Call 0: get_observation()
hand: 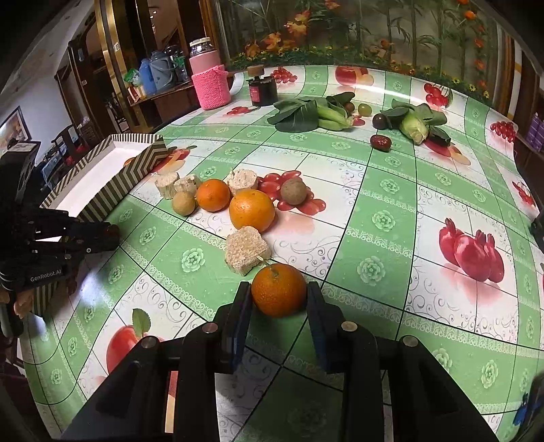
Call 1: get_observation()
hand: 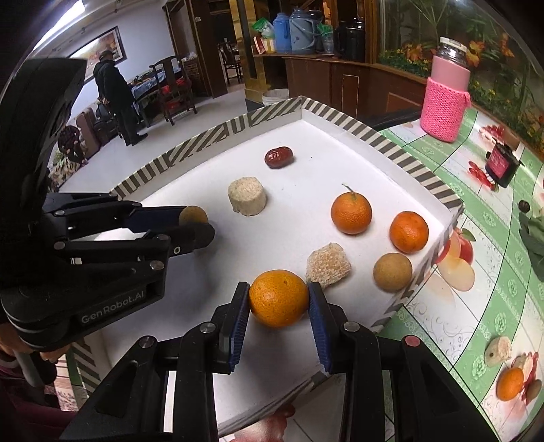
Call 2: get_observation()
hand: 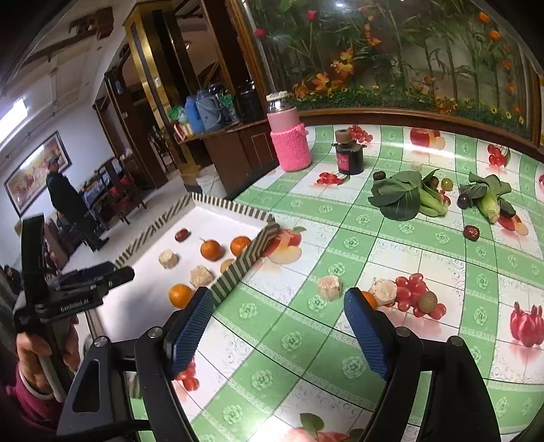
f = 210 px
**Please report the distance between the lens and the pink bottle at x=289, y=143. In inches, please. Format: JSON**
{"value_in": 16.5}

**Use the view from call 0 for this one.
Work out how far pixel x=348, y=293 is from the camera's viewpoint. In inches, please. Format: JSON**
{"value_in": 4.9}

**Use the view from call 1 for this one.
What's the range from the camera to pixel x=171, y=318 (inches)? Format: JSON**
{"value_in": 5.0}

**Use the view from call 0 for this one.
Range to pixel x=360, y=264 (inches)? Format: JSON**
{"value_in": 5.3}

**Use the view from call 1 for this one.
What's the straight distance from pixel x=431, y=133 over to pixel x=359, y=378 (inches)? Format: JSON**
{"value_in": 14.7}

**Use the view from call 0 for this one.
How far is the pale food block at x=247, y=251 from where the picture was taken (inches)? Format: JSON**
{"value_in": 5.2}

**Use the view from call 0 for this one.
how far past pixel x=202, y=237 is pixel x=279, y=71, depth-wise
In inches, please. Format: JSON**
{"value_in": 10.0}

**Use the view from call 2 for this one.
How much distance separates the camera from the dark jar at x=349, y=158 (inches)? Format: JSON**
{"value_in": 14.8}

